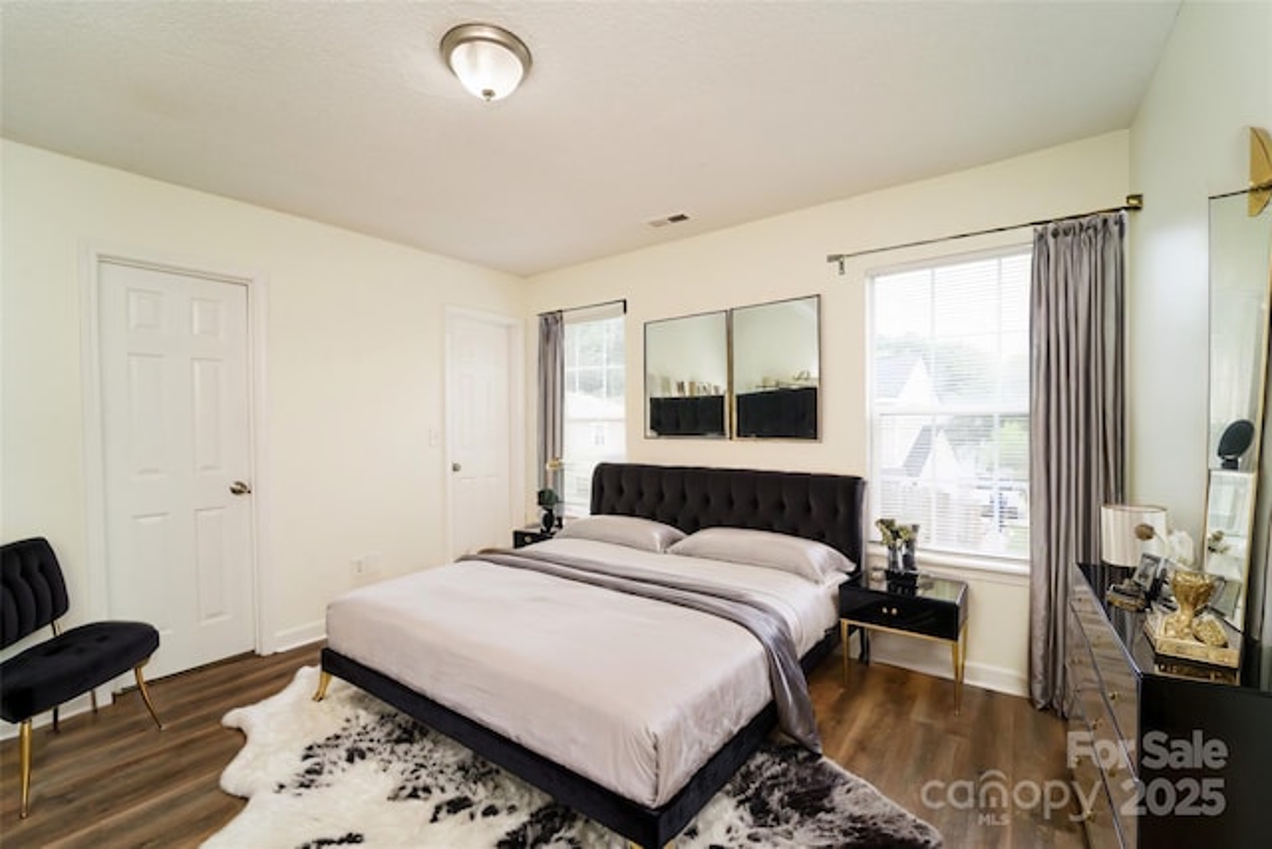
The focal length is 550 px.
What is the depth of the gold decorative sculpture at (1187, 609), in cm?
138.1
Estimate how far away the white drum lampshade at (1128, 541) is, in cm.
198.2
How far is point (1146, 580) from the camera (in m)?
1.80
